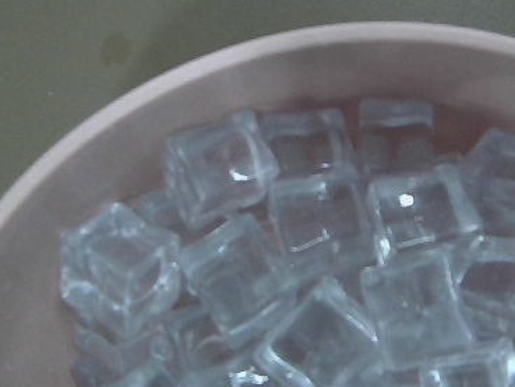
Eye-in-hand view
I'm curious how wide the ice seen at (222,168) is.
28 mm wide.
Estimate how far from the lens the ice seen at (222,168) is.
Estimated at 167 mm.
